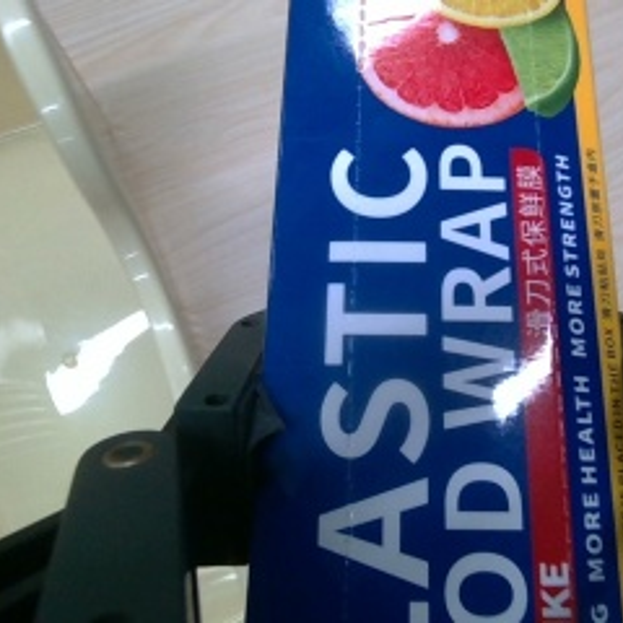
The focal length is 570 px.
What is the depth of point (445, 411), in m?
0.081
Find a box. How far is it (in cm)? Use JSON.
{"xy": [450, 512], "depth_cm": 7.8}
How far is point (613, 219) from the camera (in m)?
0.402
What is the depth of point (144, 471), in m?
0.066
